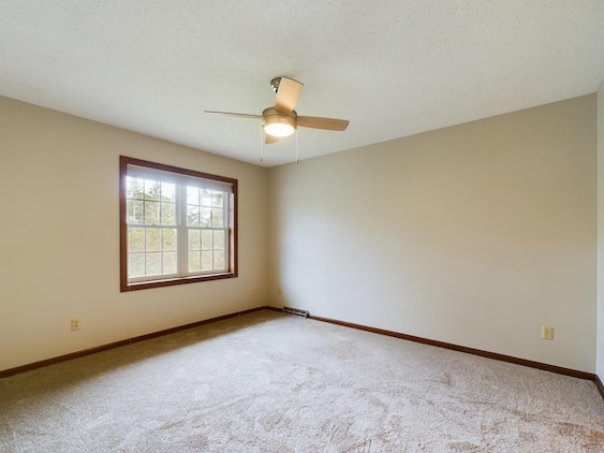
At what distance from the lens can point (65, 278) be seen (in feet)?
9.54

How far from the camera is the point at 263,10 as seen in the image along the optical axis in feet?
5.41

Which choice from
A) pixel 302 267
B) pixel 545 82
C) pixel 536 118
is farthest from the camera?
pixel 302 267

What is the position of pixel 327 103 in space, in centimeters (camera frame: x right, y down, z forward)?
(23, -114, 278)

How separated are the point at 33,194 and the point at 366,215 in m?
3.63

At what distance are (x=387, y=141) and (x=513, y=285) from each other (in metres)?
2.13

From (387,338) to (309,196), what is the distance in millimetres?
2280

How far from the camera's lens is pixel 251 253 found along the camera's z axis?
4.94 m

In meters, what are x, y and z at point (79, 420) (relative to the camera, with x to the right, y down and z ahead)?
(-1.50, 1.31, 1.94)

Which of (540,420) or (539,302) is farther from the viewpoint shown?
(539,302)

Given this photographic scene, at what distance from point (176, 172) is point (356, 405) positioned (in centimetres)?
334

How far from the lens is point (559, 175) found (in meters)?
2.79

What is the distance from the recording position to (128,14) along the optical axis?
1662 mm

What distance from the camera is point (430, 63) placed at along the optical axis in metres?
2.17

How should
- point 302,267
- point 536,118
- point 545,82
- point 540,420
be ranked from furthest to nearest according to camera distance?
point 302,267 → point 536,118 → point 545,82 → point 540,420

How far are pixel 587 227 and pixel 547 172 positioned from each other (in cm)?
58

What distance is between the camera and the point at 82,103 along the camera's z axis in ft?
8.94

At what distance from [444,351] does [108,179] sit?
416 centimetres

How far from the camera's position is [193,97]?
8.57ft

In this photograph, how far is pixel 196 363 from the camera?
2.87m

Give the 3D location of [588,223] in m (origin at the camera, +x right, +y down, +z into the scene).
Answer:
(2.52, -0.02, 2.68)

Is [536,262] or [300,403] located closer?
[300,403]
